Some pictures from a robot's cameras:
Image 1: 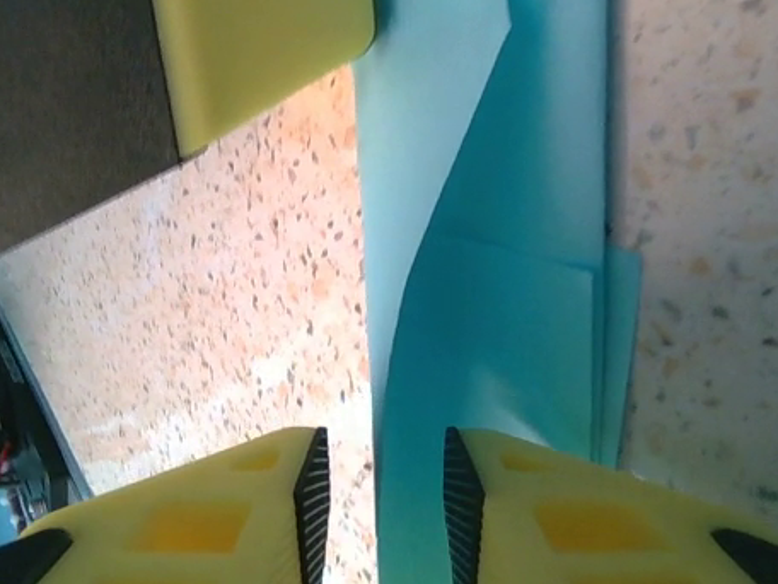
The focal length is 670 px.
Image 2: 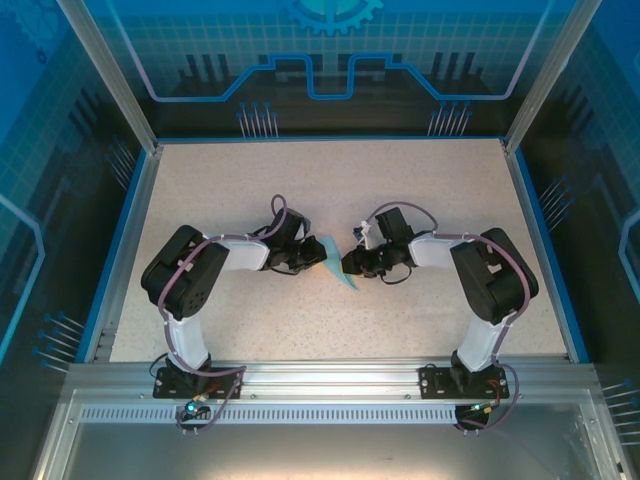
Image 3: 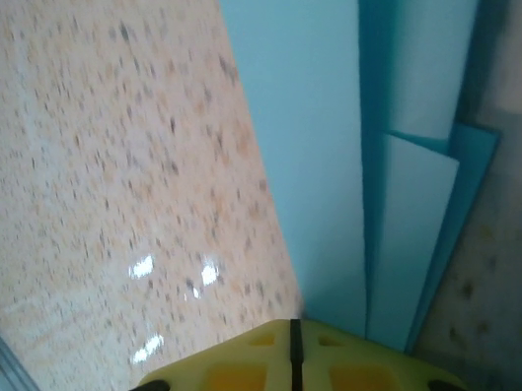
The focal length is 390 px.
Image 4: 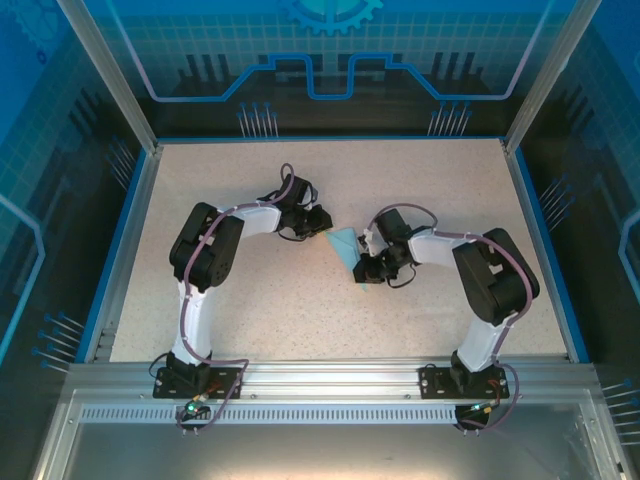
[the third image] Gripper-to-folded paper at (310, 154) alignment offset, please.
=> Shift it 0.2 cm right and 4.5 cm up.
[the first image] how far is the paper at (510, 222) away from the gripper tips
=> 3.9 cm away.
